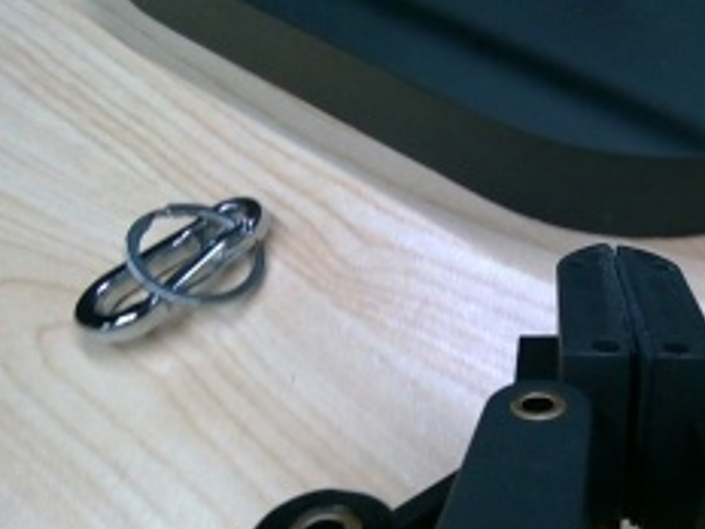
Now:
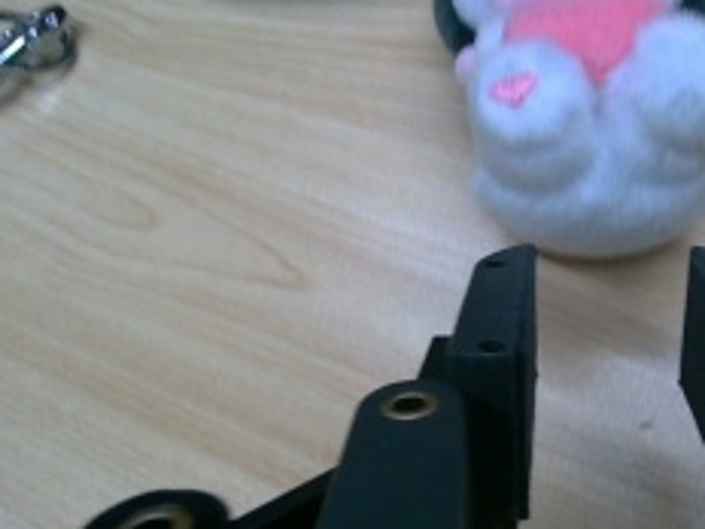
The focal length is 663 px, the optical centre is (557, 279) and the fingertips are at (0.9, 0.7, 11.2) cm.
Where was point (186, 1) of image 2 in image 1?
[406, 215]
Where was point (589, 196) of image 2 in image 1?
out of view
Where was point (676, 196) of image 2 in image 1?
out of view
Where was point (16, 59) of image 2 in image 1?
[199, 284]
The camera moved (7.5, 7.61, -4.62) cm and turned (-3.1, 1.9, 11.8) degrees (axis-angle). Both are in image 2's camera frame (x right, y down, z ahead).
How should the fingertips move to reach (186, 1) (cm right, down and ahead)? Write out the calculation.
Match in image 1: (406, 215)
Lens distortion: small
Corrected for the turn = (406, 215) rotated by (3.1, -1.9, -11.8) degrees = (368, 213)
Disparity in y = 213 − 1 = 212 px
Pixels from centre = 213 − 279 = -66 px
Depth = (focal length × move down − pixels from centre × move ahead) ÷ disparity = (663 × 7.61 − (-66) × (-4.62)) ÷ 212 = (5045.43 − 304.92) ÷ 212 = 4740.51 ÷ 212 = 22.4 cm
Right of the camera ≈ -12.7 cm
Down from the camera ≈ -9.5 cm
Offset = (right, down, depth) − fingertips = (-12.7, -9.5, 22.4) − (0.9, 0.7, 11.2) = (-13.6, -10.2, 11.2) cm
Between the fingers? no
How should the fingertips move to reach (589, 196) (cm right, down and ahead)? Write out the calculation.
Match in image 1: out of view, so can't triangulate
Depth ≈ 12.1 cm
Right of the camera = (x − centre x) × depth ÷ focal length = (589 − 557) × 12.1 ÷ 663 = 0.6 cm
Down from the camera = (y − centre y) × depth ÷ focal length = (196 − 279) × 12.1 ÷ 663 = -1.5 cm
Offset = (right, down, depth) − fingertips = (0.6, -1.5, 12.1) − (0.9, 0.7, 11.2) = (-0.3, -2.2, 0.9) cm
Between the fingers? maybe
